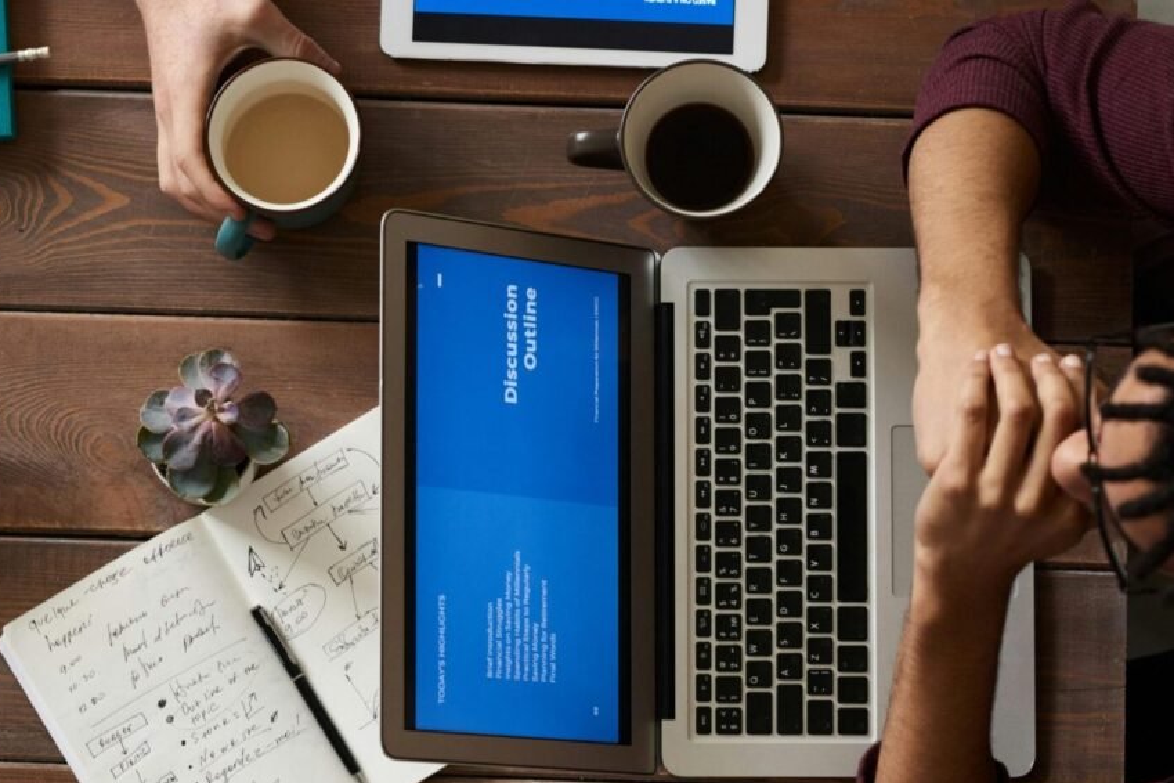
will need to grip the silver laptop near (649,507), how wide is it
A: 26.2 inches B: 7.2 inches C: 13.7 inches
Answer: C
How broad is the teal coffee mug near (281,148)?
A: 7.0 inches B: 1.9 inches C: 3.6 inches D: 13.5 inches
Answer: C
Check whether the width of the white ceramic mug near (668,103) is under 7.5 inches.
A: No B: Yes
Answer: B
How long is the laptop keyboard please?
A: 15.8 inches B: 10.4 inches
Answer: B
